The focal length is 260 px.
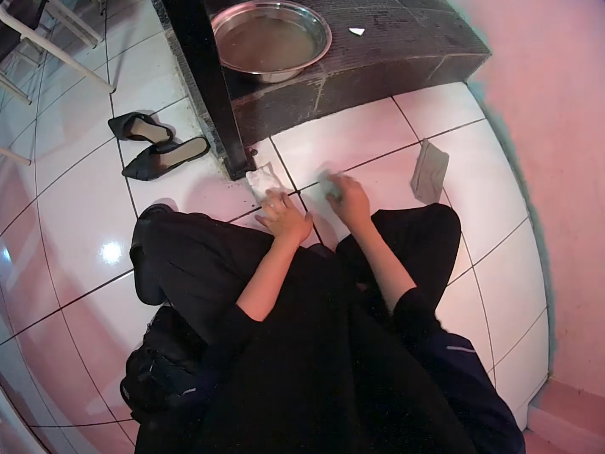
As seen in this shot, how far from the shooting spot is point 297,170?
63.1cm

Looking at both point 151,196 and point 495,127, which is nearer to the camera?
point 151,196

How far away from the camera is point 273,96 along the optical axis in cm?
47.6

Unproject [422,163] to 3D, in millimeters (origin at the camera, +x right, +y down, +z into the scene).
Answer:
(338, -178, 663)

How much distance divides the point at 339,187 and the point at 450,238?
0.274 meters

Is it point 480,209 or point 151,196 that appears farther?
point 480,209

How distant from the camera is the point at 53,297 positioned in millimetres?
505

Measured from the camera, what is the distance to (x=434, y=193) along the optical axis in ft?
2.180

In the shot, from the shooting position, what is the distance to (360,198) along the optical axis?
1.734 feet

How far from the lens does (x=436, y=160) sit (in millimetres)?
665

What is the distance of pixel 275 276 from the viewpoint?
44.7cm

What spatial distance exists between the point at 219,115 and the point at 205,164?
292 millimetres

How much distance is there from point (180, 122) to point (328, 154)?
1.347 feet

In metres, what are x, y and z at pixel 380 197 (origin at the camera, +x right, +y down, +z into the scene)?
(0.201, -0.077, 0.649)

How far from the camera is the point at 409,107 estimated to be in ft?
2.273

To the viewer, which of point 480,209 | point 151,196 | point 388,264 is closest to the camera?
point 388,264

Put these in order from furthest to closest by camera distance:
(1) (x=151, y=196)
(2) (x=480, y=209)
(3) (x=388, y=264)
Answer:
(2) (x=480, y=209), (1) (x=151, y=196), (3) (x=388, y=264)

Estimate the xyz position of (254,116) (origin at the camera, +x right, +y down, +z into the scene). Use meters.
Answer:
(-0.097, -0.232, 0.510)

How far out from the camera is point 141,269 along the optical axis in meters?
0.509

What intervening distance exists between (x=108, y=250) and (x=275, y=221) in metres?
0.443

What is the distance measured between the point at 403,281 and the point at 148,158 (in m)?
0.641

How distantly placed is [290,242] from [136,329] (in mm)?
440

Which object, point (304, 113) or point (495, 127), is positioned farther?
point (495, 127)
